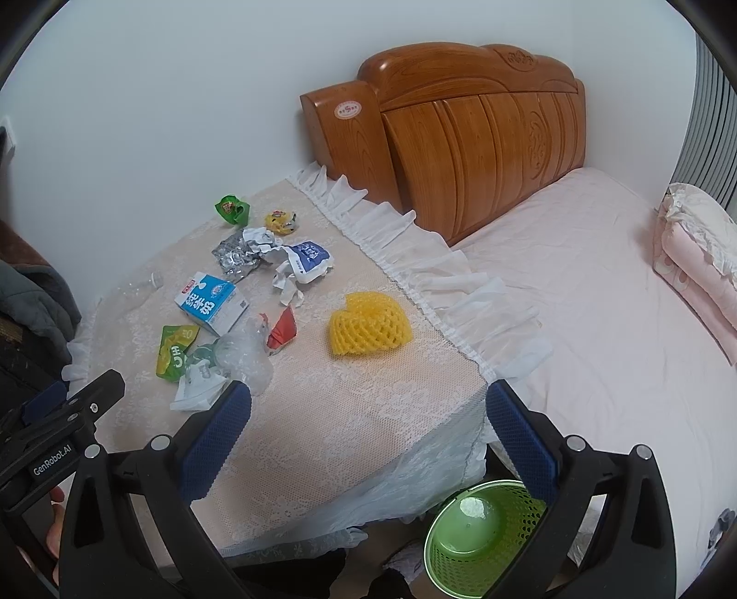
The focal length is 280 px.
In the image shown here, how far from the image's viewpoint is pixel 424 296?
0.332m

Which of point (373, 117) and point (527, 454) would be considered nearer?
point (527, 454)

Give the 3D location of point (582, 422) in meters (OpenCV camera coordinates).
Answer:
(0.480, 0.265, 0.456)

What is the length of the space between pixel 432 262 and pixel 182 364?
0.348 m

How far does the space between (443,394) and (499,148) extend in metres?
0.750

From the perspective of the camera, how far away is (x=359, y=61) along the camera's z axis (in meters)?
0.476

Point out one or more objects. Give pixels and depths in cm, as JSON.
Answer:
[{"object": "green basket", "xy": [479, 535], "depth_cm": 51.2}]

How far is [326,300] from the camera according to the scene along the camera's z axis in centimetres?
35.7

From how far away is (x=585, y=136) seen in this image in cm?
93.0

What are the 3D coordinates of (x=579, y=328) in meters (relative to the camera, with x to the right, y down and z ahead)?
(0.557, 0.066, 0.594)

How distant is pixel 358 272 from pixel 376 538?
96.7 centimetres

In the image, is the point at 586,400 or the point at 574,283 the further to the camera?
the point at 574,283

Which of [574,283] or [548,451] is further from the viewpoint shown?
[574,283]

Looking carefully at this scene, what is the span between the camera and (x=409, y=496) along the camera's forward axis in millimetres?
406

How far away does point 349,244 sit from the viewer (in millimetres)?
416

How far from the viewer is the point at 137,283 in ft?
1.510

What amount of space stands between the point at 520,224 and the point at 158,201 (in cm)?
104.1

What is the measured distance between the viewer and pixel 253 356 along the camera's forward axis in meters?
0.277
